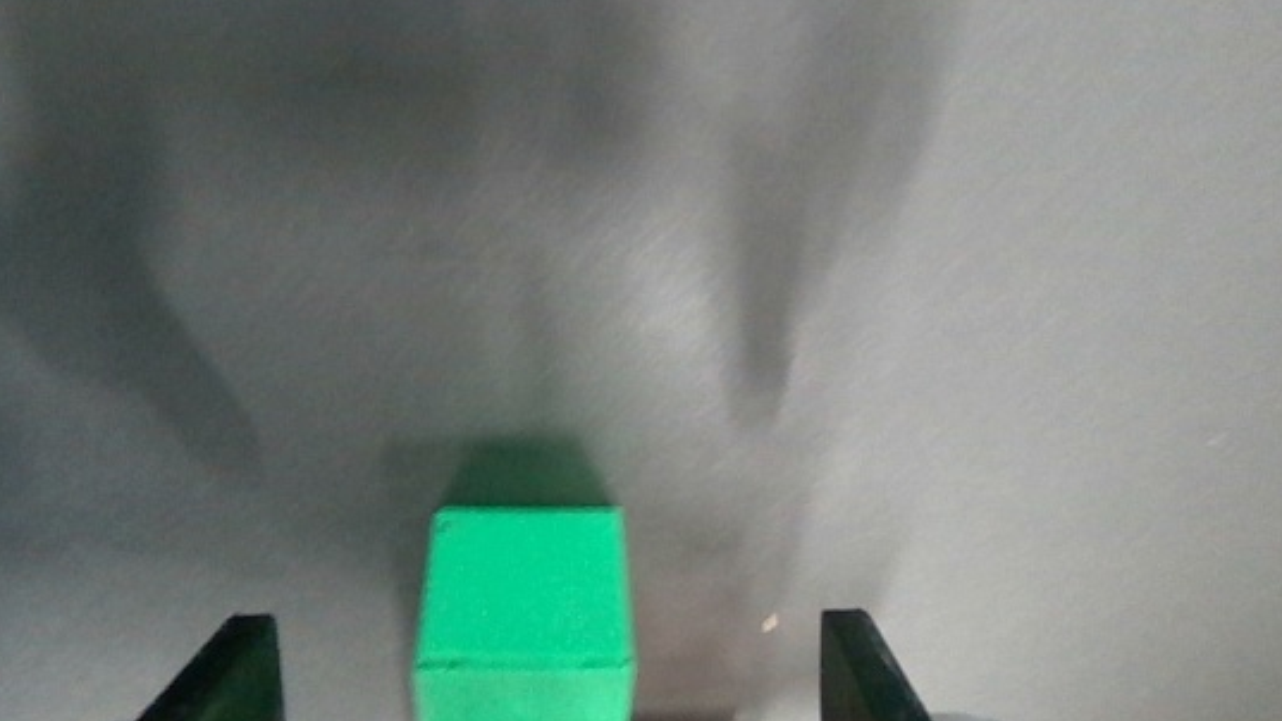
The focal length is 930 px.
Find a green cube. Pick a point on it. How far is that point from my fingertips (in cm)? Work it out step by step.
Where the fingertips would meet: at (553, 673), depth ~ 16.4 cm
Green cube: at (526, 648), depth ~ 14.6 cm
Forward = object depth - fingertip depth = 14.6 - 16.4 = -1.8 cm
Right of the fingertips ~ -0.3 cm
Down from the fingertips ~ -1.1 cm
Straight-line distance = sqrt(forward**2 + right**2 + down**2) = sqrt((-1.8)**2 + (-0.3)**2 + (-1.1)**2) = 2.1 cm
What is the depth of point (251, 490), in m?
0.167
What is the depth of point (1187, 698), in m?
0.235
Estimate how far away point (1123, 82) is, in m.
0.132
